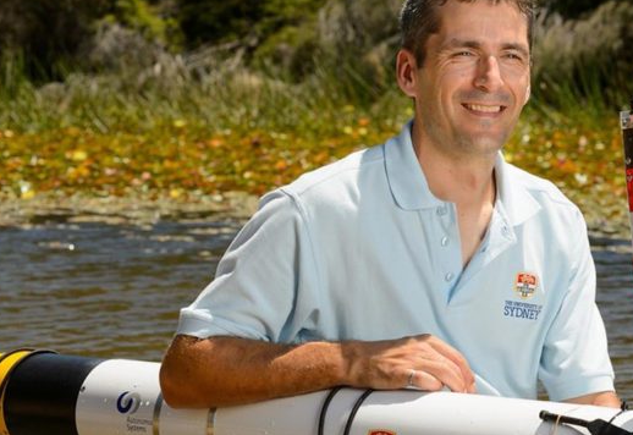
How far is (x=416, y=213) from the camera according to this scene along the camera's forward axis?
368cm

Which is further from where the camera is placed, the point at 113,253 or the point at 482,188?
the point at 113,253

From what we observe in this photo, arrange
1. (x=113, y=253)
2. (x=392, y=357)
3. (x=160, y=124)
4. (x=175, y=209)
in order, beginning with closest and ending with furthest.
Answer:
1. (x=392, y=357)
2. (x=113, y=253)
3. (x=175, y=209)
4. (x=160, y=124)

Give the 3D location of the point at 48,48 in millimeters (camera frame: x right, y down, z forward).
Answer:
(-3736, -2357, 26205)

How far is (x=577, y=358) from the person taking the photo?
3.84m

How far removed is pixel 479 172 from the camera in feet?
12.3

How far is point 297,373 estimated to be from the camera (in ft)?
11.9

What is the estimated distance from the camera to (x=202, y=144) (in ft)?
55.3

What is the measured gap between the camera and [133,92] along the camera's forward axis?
2194 centimetres

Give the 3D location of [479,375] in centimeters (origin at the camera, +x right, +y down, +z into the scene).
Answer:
(32, 32, 375)

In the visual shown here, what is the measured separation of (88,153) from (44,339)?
775cm

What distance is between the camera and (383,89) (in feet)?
64.6

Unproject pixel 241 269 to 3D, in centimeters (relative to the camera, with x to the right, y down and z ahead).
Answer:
(-14, 10, 360)

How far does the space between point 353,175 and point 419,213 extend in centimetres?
15

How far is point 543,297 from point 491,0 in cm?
61

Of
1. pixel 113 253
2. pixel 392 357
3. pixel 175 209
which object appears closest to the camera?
pixel 392 357

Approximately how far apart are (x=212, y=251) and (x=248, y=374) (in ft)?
26.7

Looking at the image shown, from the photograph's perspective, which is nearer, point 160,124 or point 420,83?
point 420,83

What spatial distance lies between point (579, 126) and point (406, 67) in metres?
14.1

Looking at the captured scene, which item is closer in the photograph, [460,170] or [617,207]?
[460,170]

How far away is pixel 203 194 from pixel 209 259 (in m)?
3.37

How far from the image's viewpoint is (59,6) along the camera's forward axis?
2613cm

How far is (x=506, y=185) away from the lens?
12.4 ft
